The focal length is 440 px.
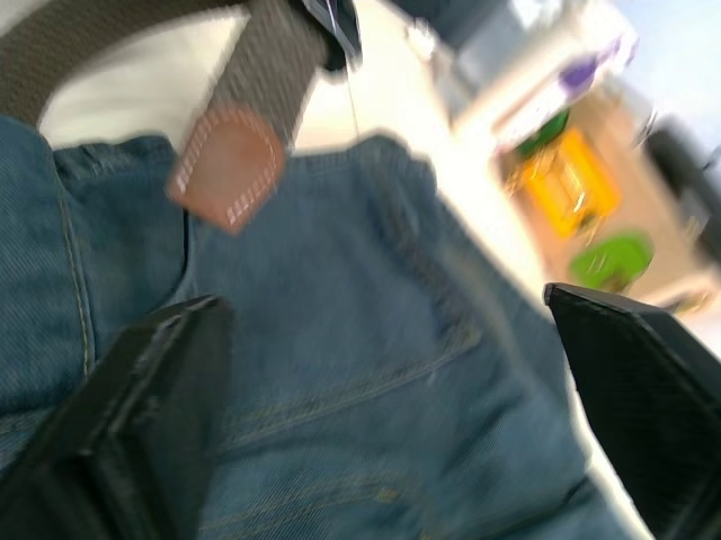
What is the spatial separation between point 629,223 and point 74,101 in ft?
1.574

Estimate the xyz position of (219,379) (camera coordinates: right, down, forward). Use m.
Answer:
(-0.028, 0.022, 0.087)

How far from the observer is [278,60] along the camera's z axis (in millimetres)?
157

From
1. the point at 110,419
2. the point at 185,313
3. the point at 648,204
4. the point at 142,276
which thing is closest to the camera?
the point at 110,419

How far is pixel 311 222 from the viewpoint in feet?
0.923

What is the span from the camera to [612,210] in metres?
0.465

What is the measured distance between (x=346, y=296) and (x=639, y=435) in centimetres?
20.1

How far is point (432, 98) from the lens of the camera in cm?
56.1

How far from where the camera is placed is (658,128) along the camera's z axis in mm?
505

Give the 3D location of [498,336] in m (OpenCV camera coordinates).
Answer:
(0.101, 0.052, 0.320)

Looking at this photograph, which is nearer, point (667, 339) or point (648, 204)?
point (667, 339)

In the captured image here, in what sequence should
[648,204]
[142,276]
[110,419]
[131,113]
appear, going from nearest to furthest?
[110,419] → [142,276] → [131,113] → [648,204]

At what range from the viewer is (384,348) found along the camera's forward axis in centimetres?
25.8

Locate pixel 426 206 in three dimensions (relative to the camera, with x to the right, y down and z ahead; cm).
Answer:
(5.2, -4.6, 34.4)

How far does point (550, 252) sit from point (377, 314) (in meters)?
0.324

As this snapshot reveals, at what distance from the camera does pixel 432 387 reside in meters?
0.261

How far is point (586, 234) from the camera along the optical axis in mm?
484

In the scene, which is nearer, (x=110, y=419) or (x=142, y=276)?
(x=110, y=419)

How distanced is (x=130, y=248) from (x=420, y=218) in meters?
0.211

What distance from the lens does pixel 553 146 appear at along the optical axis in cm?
52.4

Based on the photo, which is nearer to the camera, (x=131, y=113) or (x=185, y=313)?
(x=185, y=313)

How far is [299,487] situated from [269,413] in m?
0.032

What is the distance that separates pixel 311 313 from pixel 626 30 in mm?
425
